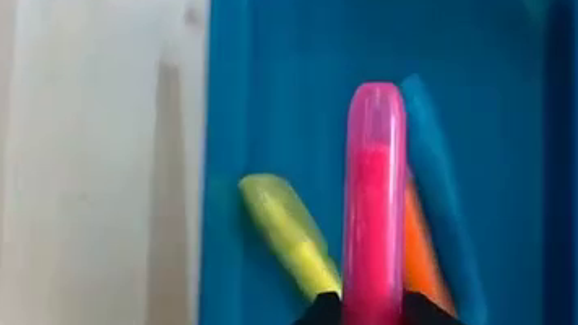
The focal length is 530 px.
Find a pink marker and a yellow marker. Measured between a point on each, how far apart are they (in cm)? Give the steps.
Pink marker: at (374, 190), depth ≈ 9.1 cm
Yellow marker: at (276, 208), depth ≈ 16.9 cm
Difference in the image plane ≈ 2.3 cm
Depth difference = 16.9 - 9.1 = 7.8 cm
Straight-line distance = sqrt(difference in the image plane^2 + depth difference^2) = sqrt(2.3^2 + 7.8^2) = 8.1 cm
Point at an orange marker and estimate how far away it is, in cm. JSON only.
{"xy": [424, 280], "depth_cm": 16.9}
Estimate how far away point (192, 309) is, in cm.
16.9
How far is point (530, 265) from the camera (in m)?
0.182
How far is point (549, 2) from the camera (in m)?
0.185
